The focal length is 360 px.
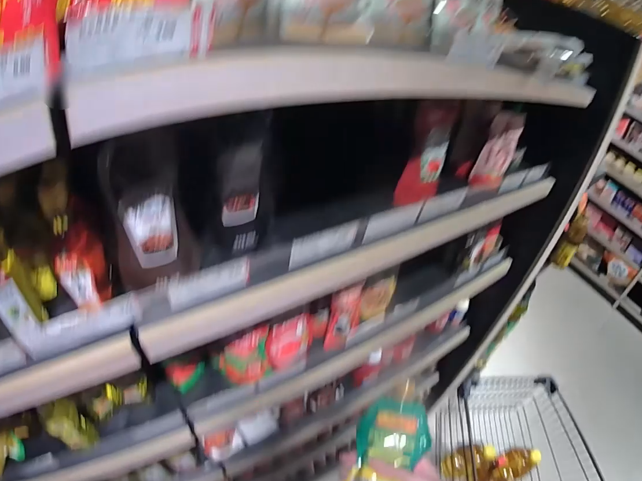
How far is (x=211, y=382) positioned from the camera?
57.7 centimetres

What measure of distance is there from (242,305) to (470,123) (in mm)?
511

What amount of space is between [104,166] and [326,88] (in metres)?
0.20

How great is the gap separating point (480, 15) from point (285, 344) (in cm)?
64.3

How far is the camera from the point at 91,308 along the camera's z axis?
298 mm

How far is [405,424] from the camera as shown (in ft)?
1.31

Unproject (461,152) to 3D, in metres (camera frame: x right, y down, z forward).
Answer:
(0.262, -0.170, 0.626)

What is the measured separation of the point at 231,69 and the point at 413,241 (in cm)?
38.1

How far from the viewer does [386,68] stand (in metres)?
0.28

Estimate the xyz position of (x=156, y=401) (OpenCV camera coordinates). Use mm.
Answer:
(-303, 278, 538)

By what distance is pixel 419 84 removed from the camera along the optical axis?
309mm

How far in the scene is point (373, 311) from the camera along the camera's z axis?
71.4cm

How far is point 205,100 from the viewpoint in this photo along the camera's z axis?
0.24 meters

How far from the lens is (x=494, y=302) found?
1.04 metres

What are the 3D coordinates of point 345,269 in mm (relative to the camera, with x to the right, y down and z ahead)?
(32, 37, 463)

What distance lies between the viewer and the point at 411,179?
20.27 inches
